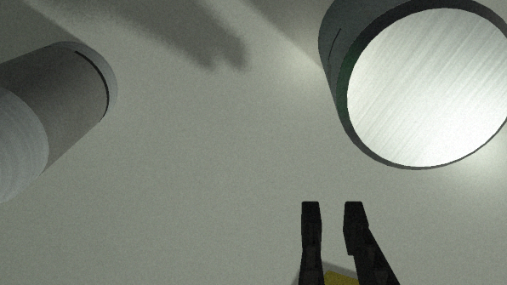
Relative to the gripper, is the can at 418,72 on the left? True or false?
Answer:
false
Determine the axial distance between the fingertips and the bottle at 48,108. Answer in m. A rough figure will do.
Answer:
about 0.03 meters
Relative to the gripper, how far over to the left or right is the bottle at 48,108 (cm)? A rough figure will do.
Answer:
14 centimeters left
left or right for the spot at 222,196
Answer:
left
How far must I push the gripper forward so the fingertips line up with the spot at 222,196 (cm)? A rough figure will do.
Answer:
about 10 centimeters
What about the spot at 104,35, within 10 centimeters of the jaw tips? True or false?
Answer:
false
